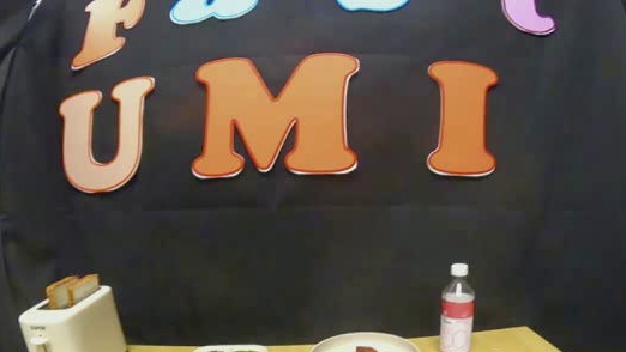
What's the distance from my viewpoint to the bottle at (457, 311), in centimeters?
59.4
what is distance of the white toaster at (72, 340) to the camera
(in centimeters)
50.6
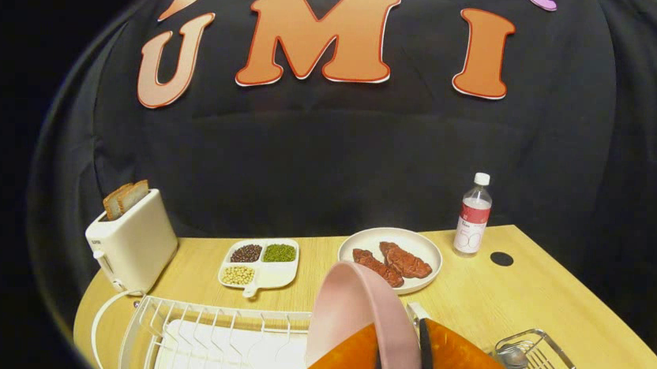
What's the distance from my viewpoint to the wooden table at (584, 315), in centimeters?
21.2
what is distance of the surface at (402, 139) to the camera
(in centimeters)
55.6
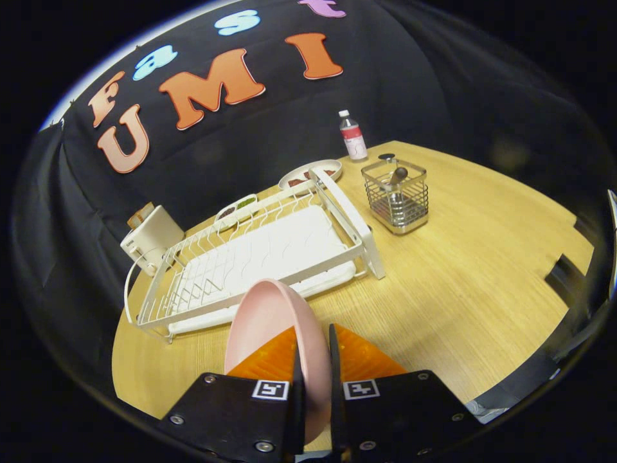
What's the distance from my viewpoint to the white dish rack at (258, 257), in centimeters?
40.5
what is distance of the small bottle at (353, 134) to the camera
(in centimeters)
55.5
